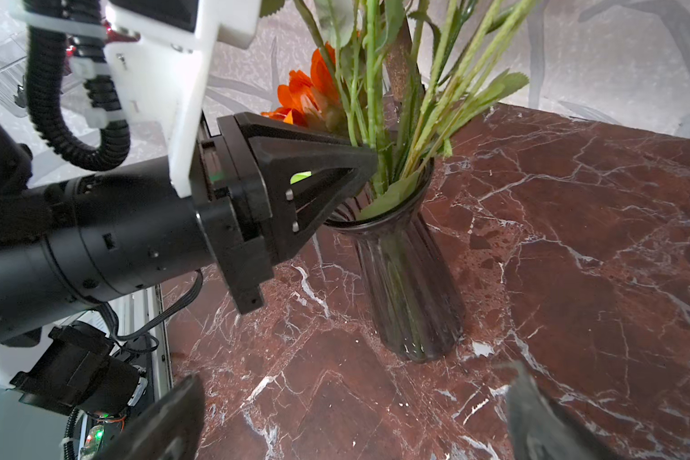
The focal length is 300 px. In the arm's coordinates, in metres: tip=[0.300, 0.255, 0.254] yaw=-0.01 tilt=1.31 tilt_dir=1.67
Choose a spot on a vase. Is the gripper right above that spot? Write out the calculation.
Vase: pixel (415, 304)
Going straight down, the gripper lands: below the image
Gap right in the image ≈ 0.000 m
Gap up in the image ≈ 0.114 m
Image right, in the arm's axes = (cos(yaw), sin(yaw)) = (cos(-0.01), sin(-0.01)) = (1.000, -0.010)
Image up, in the arm's axes = (-sin(yaw), cos(yaw)) = (0.010, 1.000)
Move = gap right * image right + gap up * image up = 0.000 * (1.000, -0.010) + 0.114 * (0.010, 1.000) = (0.001, 0.114) m
New position = tip + move = (0.300, 0.255) + (0.001, 0.114) = (0.301, 0.369) m
Length of the move = sqrt(0.001^2 + 0.114^2) = 0.114 m
Lined up (within 0.02 m)? 0.114 >= 0.02, so no
